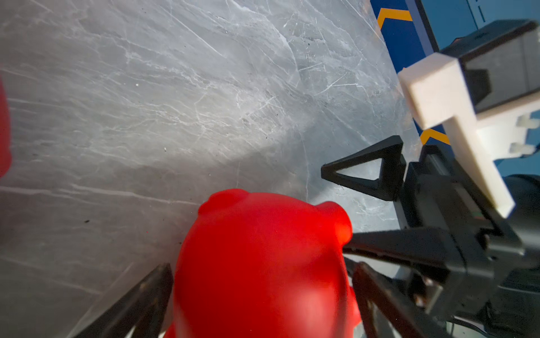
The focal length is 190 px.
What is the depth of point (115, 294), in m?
0.12
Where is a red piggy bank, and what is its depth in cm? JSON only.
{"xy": [261, 282], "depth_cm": 8.1}
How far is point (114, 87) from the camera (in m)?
0.14
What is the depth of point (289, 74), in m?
0.26
